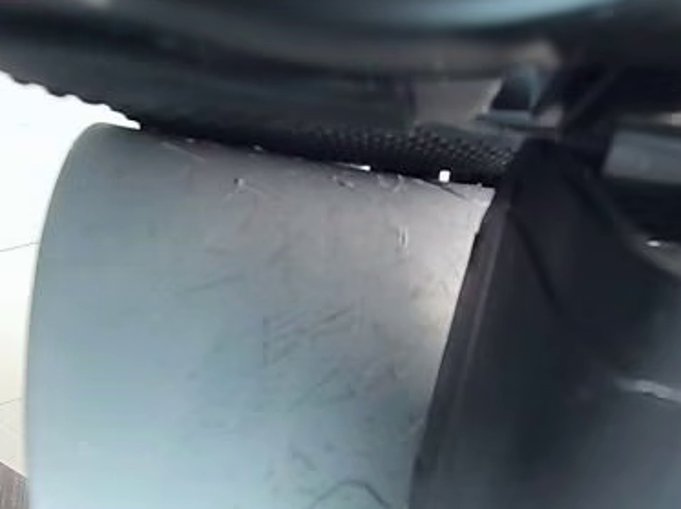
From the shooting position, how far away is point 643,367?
44 millimetres

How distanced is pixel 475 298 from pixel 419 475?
2.7 cm

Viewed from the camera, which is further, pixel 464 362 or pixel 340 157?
pixel 340 157

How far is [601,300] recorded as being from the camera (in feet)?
0.15

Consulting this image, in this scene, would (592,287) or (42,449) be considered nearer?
(592,287)

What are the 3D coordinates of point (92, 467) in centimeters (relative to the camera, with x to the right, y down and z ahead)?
(-3.2, 2.8, 7.5)

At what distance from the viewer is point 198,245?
0.268 ft

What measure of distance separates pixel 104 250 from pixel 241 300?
0.02 meters

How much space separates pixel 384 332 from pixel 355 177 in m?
0.03

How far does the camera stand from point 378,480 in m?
0.08

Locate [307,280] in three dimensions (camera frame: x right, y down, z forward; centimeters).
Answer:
(-0.5, 0.4, 8.2)

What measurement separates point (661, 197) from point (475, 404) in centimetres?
2.9

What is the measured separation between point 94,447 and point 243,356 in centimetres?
2.2

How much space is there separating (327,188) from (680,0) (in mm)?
55

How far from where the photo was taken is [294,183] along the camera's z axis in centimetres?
8.8

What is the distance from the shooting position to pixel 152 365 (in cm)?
7.7

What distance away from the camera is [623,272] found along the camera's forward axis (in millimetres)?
44

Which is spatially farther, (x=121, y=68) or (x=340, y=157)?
(x=340, y=157)

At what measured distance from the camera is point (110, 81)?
65 mm

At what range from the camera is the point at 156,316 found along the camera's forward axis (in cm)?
7.8

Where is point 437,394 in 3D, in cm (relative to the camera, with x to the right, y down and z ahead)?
(1.2, 1.8, 7.0)
